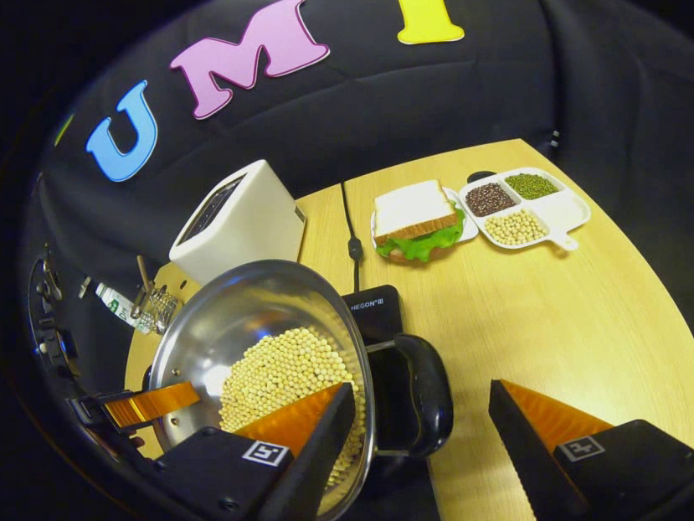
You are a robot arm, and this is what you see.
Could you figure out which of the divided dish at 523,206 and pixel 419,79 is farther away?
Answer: That's pixel 419,79.
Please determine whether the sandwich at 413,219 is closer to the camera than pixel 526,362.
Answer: No.
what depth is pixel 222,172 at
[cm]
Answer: Depth: 67.7cm.
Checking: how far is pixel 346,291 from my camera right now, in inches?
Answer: Somewhere near 13.8in.
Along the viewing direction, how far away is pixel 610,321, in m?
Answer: About 0.150m from the camera.
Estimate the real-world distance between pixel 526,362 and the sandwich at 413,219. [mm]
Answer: Somewhere around 213mm.
